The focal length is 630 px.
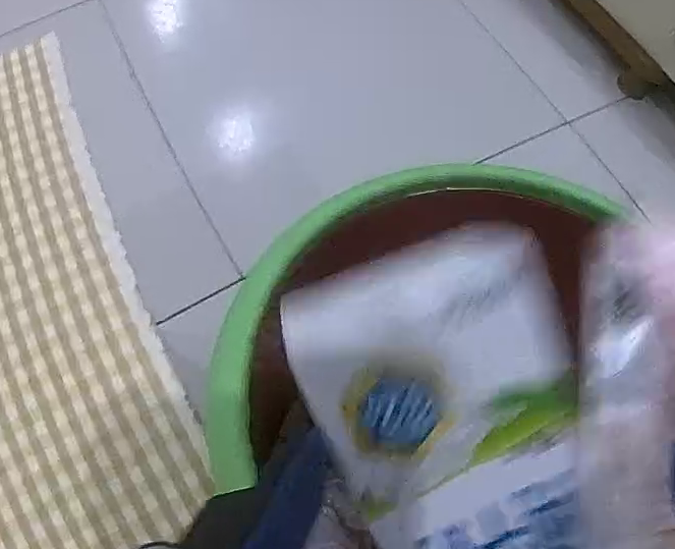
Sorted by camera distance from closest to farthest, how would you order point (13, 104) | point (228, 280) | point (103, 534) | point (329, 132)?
point (103, 534), point (13, 104), point (228, 280), point (329, 132)

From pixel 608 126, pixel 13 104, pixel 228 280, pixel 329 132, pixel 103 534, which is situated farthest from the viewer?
pixel 608 126

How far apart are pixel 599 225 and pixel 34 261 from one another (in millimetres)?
273

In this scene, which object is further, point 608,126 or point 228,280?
point 608,126

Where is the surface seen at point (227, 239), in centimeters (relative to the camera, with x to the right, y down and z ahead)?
(-14.1, -4.3, 79.1)

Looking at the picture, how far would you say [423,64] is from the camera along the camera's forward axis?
0.97m

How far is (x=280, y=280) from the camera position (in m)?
0.25

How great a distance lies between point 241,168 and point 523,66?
0.53m

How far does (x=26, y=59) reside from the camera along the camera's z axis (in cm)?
31.4

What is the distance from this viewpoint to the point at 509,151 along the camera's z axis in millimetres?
922

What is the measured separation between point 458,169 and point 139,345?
166 millimetres

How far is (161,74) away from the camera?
89.0cm

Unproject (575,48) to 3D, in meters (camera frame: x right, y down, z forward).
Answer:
(0.428, -0.430, 1.058)

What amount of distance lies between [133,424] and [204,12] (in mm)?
878

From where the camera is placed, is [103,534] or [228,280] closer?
[103,534]

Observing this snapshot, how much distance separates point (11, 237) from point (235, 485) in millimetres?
162

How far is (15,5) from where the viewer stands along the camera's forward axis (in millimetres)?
922

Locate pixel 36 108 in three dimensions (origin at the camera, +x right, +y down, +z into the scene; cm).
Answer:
(-16.6, -8.6, 30.1)

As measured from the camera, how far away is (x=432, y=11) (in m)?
1.04

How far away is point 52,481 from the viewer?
228 mm

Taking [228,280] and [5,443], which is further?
[228,280]

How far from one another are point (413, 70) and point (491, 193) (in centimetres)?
72.9

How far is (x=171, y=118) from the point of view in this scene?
2.824 feet
